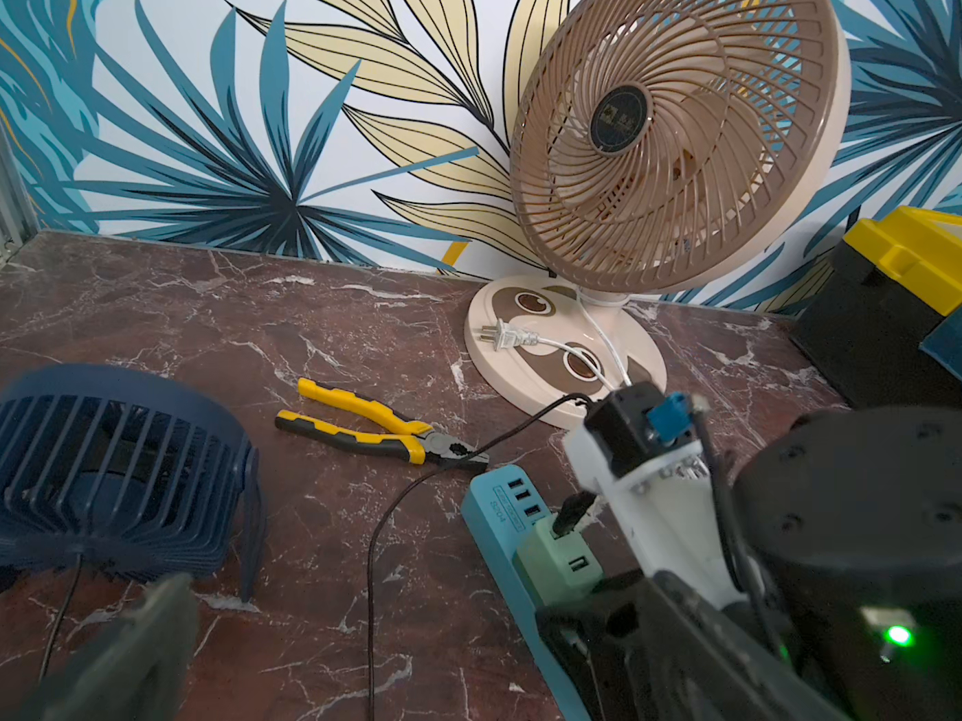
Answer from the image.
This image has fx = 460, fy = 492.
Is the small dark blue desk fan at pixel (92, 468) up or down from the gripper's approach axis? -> Down.
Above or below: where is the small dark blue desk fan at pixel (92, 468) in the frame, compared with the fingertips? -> Above.
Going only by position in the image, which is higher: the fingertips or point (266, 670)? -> The fingertips.
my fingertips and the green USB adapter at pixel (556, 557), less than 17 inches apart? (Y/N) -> Y.
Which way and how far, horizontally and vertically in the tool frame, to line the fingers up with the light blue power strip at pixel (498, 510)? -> 2.4 inches to the right, 6.7 inches down.
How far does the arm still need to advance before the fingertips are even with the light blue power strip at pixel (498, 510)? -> 7.0 inches.
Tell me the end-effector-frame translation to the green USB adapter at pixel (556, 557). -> 3.2 inches to the right, 5.5 inches down, 4.6 inches forward.
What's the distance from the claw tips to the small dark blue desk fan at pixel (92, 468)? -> 7.1 inches.
